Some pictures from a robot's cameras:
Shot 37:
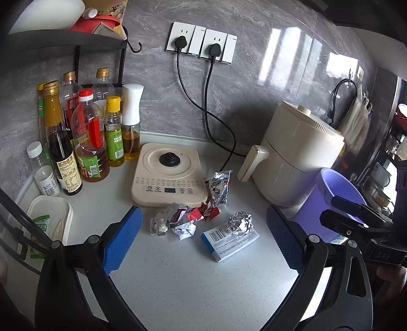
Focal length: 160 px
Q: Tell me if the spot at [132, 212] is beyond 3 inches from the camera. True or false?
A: True.
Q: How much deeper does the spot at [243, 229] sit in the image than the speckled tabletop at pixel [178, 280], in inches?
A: 2.2
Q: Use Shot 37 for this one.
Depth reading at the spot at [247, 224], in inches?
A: 10.4
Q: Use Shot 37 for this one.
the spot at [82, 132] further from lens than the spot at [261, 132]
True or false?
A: False.
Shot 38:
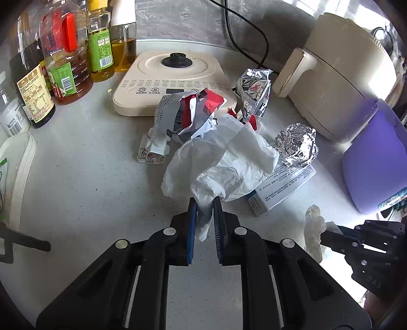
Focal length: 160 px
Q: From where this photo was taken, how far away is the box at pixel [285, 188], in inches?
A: 5.8
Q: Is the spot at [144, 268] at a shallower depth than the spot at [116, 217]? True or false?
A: True.
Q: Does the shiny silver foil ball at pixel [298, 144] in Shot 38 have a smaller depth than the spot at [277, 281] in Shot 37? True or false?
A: True.
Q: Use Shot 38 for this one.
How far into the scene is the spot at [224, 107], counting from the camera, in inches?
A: 7.4
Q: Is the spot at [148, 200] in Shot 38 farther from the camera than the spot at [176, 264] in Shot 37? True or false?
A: False.
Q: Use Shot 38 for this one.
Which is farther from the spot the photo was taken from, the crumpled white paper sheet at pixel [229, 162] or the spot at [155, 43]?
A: spot at [155, 43]
